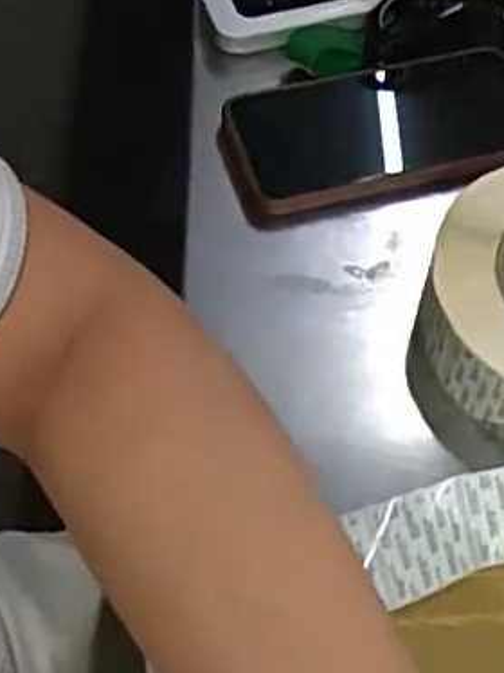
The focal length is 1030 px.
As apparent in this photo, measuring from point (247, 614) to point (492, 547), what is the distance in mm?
165

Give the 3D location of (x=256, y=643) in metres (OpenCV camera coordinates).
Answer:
(0.001, 0.080, 0.276)

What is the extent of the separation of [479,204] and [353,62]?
13.1cm

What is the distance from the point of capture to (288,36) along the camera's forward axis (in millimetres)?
552

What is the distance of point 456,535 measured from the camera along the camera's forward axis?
16.04 inches

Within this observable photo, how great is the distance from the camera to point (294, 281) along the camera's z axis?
19.29 inches

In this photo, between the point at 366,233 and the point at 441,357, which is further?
the point at 366,233

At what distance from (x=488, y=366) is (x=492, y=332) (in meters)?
0.017

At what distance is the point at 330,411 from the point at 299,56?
203 millimetres

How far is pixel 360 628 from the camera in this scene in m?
0.274

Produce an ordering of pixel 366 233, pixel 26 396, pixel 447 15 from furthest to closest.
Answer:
pixel 447 15
pixel 366 233
pixel 26 396

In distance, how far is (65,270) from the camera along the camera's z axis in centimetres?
31.9

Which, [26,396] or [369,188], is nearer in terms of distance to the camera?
[26,396]

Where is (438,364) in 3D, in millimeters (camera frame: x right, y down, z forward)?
(81, 12, 455)

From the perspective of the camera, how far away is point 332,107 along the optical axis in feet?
1.776

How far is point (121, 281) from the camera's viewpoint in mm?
322

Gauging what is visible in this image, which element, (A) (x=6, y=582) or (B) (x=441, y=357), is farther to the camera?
(A) (x=6, y=582)

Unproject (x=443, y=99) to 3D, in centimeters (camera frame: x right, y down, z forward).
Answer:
(10.3, -12.8, 55.4)

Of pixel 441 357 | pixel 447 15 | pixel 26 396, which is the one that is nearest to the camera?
pixel 26 396

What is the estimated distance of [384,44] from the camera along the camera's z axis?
1.802 ft

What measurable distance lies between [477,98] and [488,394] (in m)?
0.195

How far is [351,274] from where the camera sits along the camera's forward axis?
0.488 metres

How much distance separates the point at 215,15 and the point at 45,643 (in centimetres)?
34.0
